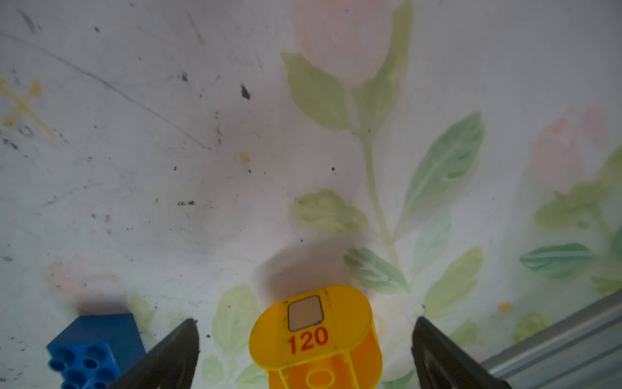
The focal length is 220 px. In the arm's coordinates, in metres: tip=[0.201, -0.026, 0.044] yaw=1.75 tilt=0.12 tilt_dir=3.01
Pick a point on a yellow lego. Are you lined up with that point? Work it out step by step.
Yellow lego: at (314, 346)
Spot straight below the gripper: (304, 273)
Gap right in the image ≈ 0.003 m
Gap up in the image ≈ -0.010 m
Image right, in the arm's axes = (cos(yaw), sin(yaw)) = (cos(1.75), sin(1.75)) = (-0.178, 0.984)
Image up, in the arm's axes = (-sin(yaw), cos(yaw)) = (-0.984, -0.178)
Move = gap right × image right + gap up × image up = 0.003 × (-0.178, 0.984) + (-0.010) × (-0.984, -0.178) = (0.009, 0.005) m
Target = tip + move = (0.201, -0.026) + (0.009, 0.005) = (0.210, -0.021) m
Length of the move = √(0.009² + 0.005²) = 0.010 m
Lined up (within 0.02 m)? 0.010 < 0.02, so yes
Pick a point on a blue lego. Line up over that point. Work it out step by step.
Blue lego: at (98, 347)
Spot straight below the gripper: (304, 273)
Gap right in the image ≈ -0.112 m
Gap up in the image ≈ -0.028 m
Image right, in the arm's axes = (cos(yaw), sin(yaw)) = (cos(1.75), sin(1.75)) = (-0.178, 0.984)
Image up, in the arm's axes = (-sin(yaw), cos(yaw)) = (-0.984, -0.178)
Move = gap right × image right + gap up × image up = -0.112 × (-0.178, 0.984) + (-0.028) × (-0.984, -0.178) = (0.047, -0.105) m
Target = tip + move = (0.201, -0.026) + (0.047, -0.105) = (0.248, -0.131) m
Length of the move = √(0.047² + (-0.105)²) = 0.115 m
Lined up before the move (within 0.02 m)? 0.115 ≥ 0.02, so no
